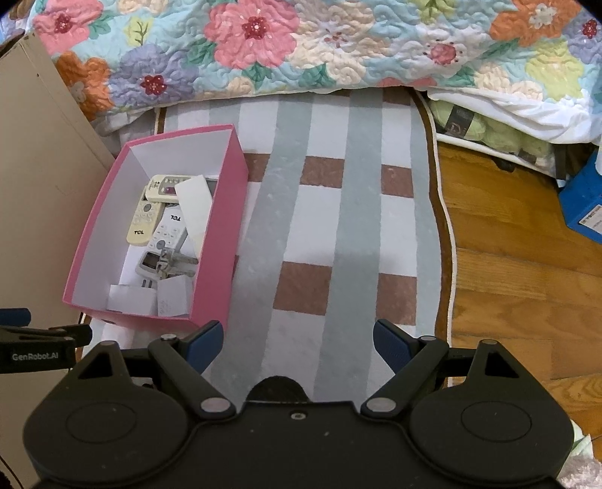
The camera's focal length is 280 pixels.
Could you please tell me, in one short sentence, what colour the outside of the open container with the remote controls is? The outside of the container is pink.
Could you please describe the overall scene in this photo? The camera looks down past a dark gripper at a striped and checked mat on a wooden floor, beside a bed with a floral cover. An open box on the mat holds remote controls and some white items. A blue object sits at the right edge of the view.
depth from camera for the floral quilt at 301,45
Give it in centimetres. Round it. Tell me briefly. 34 cm from the camera.
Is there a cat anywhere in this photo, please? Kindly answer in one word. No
